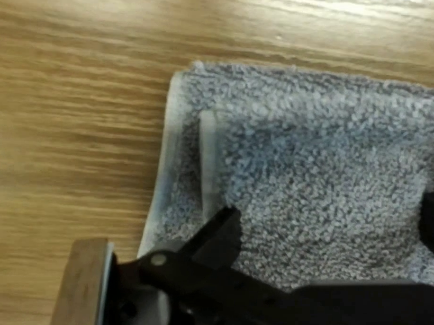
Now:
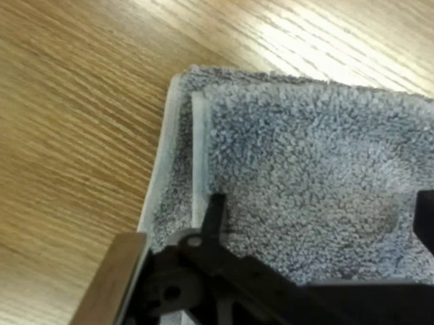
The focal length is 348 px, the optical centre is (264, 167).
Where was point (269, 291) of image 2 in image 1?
on the gripper
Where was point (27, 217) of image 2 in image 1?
hidden
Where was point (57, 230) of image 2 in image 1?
hidden
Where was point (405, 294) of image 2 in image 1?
on the gripper
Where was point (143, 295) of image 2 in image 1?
on the gripper
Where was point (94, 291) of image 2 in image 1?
on the gripper
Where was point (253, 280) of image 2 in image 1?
on the gripper
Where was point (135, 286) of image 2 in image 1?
on the gripper
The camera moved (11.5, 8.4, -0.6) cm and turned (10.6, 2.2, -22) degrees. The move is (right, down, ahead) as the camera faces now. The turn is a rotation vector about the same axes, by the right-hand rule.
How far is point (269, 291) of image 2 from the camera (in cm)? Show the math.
In image 1: it moves with the camera, so can't triangulate
Estimated depth ≈ 8.6 cm
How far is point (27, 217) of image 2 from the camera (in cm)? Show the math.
In image 1: hidden, so can't triangulate
Estimated depth ≈ 17.1 cm
